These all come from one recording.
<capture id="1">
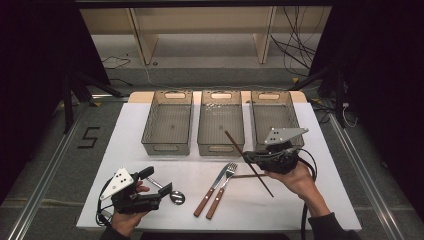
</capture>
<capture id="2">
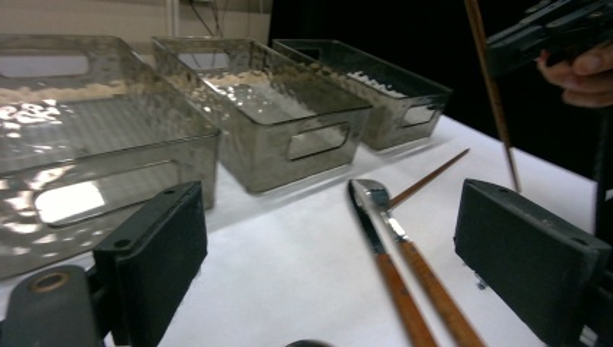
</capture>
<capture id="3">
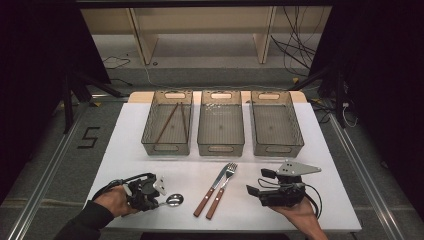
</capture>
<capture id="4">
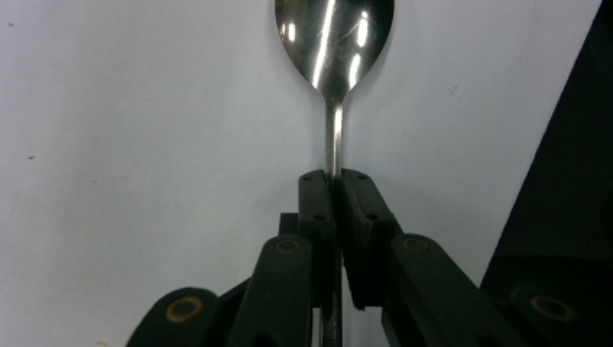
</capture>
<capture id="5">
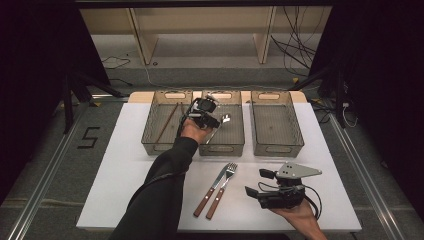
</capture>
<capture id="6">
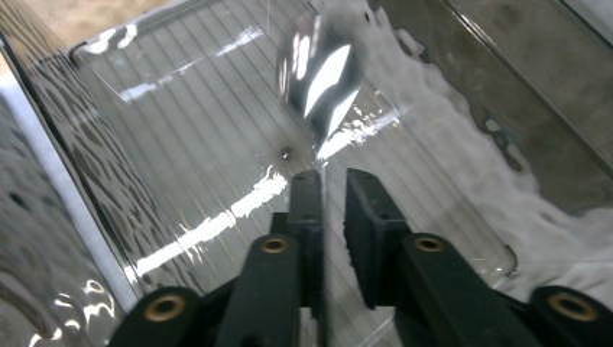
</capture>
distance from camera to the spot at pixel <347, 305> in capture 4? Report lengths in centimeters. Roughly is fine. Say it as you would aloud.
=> ten centimetres
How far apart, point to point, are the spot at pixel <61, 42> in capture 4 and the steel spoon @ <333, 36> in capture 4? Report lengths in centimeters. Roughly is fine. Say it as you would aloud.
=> nine centimetres
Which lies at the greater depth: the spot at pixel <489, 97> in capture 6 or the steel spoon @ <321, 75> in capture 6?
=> the steel spoon @ <321, 75> in capture 6
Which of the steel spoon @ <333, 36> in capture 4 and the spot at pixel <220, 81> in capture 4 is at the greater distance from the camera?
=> the spot at pixel <220, 81> in capture 4
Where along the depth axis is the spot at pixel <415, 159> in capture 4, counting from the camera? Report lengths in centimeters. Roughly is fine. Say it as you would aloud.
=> eleven centimetres
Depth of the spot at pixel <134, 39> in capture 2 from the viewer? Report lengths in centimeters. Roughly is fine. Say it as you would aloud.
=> one hundred thirty-five centimetres
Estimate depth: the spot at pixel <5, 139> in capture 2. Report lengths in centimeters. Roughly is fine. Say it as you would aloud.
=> thirty centimetres
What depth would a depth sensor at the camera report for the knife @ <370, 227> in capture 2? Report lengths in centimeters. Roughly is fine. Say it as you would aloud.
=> twenty-nine centimetres
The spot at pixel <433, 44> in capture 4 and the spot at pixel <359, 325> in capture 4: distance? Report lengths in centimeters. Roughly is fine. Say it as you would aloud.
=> ten centimetres
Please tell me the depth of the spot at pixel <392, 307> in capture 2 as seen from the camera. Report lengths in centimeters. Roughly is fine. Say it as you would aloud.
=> twenty-three centimetres
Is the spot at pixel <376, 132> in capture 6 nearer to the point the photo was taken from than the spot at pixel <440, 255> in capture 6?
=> no
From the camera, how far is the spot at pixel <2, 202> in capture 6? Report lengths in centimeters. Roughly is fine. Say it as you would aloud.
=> twelve centimetres
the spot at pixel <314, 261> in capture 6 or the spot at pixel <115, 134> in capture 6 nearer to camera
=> the spot at pixel <314, 261> in capture 6
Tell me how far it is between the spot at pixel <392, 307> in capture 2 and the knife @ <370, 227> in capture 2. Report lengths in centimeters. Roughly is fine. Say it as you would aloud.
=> eight centimetres
